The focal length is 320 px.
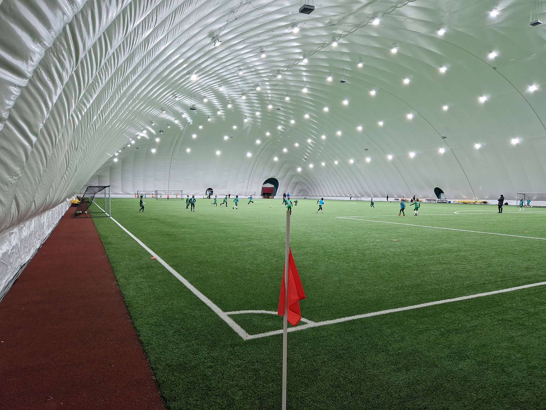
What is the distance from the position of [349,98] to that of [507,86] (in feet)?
53.9

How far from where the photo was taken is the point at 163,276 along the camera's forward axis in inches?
304

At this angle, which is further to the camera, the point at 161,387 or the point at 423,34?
the point at 423,34

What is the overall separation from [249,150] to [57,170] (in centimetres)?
6859

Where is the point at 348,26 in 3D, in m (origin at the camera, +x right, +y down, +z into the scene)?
(5.68, -13.49, 24.34)

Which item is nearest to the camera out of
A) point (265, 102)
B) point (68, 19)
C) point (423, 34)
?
point (68, 19)

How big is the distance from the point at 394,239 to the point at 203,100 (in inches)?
1296

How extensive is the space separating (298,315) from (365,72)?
119ft

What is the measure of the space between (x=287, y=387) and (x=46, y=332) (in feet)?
12.2

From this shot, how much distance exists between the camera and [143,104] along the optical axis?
2308 centimetres

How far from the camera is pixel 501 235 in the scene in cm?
1490

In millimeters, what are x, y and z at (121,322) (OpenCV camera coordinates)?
(-2354, 1820, 5004)

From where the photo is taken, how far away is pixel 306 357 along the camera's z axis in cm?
391

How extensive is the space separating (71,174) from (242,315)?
1066 centimetres

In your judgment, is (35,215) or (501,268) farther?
(35,215)

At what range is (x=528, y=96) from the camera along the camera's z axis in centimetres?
3147

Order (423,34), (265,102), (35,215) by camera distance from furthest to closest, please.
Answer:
(265,102) → (423,34) → (35,215)

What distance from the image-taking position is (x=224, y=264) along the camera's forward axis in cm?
895

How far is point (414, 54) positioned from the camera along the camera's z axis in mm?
30328

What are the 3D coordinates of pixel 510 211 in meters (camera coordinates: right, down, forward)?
(23.68, 0.64, 32.22)

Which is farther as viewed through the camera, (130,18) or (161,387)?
(130,18)

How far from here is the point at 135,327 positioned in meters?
4.77

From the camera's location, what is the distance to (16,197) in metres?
4.96
